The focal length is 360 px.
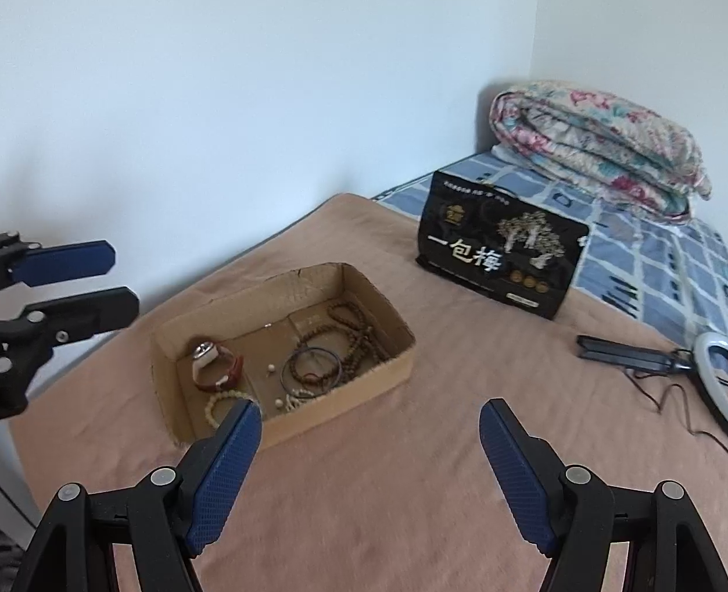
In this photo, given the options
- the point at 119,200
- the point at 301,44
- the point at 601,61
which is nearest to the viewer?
the point at 119,200

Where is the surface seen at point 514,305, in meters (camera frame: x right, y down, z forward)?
(0.218, 0.013, 0.487)

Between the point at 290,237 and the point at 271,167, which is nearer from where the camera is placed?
the point at 271,167

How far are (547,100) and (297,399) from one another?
101.2 cm

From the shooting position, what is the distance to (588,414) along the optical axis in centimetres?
34.4

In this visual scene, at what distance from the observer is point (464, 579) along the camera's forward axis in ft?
0.723

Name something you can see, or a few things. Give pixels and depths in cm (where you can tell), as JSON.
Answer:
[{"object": "black snack bag", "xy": [500, 257], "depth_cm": 46.8}, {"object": "shallow cardboard box", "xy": [372, 368]}, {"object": "folded floral quilt", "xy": [593, 145], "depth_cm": 82.5}, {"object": "pale bead bracelet", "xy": [221, 404]}, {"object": "dark bangle", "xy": [314, 367]}, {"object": "red-strapped watch", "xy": [215, 367], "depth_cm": 38.1}]

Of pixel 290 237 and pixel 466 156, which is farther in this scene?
pixel 466 156

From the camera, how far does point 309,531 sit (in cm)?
25.8

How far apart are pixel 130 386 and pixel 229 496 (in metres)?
0.383

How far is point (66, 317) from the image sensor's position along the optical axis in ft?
0.339

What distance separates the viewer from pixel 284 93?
1.640 feet

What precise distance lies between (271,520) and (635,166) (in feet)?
3.770

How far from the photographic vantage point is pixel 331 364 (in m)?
0.394

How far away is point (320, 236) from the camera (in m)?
0.608

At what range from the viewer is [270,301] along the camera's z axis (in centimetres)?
42.8

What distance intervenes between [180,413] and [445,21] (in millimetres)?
970

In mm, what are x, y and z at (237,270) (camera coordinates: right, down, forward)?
(-196, -40, 529)
